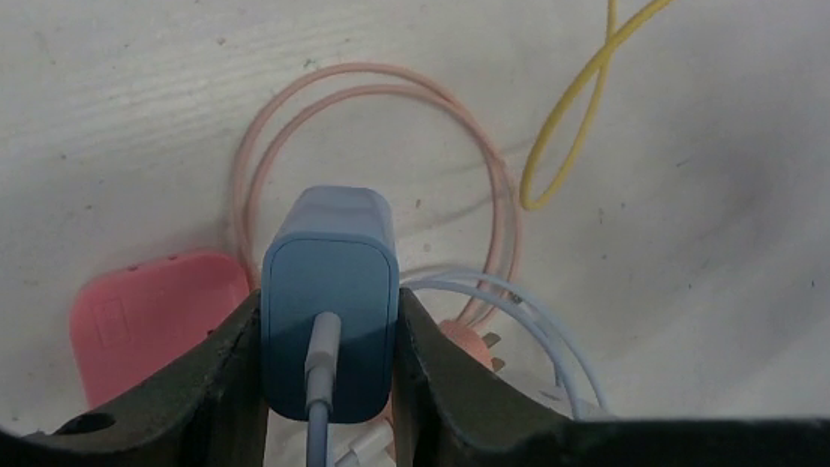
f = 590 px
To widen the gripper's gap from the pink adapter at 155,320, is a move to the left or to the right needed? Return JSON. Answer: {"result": "right"}
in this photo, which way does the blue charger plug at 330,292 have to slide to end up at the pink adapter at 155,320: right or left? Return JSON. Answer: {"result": "left"}
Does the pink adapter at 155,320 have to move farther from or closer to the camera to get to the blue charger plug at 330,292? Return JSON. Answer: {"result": "closer"}
